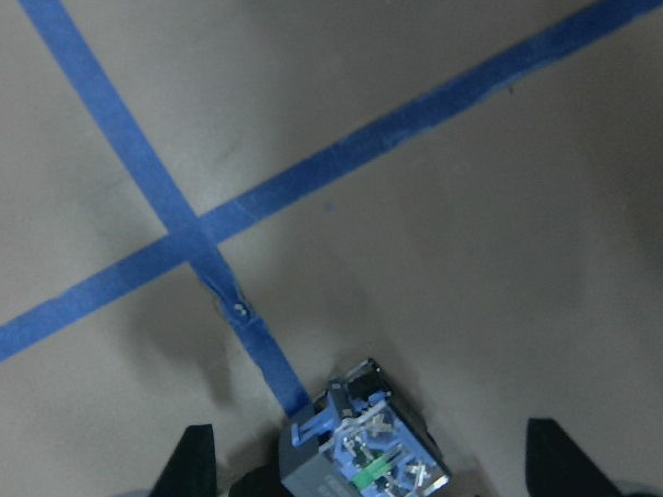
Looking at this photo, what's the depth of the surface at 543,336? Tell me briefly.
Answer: About 176 mm from the camera.
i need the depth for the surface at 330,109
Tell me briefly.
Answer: 154 mm from the camera.
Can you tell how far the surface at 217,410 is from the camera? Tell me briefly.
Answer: Depth: 175 mm.
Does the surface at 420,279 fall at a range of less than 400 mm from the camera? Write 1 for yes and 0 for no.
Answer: 1
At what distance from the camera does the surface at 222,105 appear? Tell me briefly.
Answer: Somewhere near 152 mm.
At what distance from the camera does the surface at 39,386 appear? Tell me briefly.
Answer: Approximately 169 mm.
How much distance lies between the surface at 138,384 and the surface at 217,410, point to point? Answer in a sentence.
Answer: I get 28 mm.
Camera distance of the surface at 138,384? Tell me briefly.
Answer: 171 mm, roughly.
